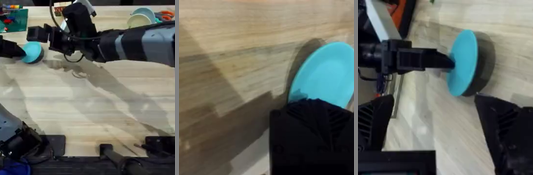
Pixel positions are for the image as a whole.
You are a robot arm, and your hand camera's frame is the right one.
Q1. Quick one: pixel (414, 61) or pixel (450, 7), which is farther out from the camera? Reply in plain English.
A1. Pixel (450, 7), I'd say.

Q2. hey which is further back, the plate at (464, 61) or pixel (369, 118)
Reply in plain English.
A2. My answer is the plate at (464, 61).

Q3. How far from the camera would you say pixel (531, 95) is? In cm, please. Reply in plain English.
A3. That's 22.5 centimetres.

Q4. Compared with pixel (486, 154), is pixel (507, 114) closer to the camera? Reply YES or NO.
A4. YES

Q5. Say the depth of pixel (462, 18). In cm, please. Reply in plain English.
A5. Looks like 34.7 centimetres.

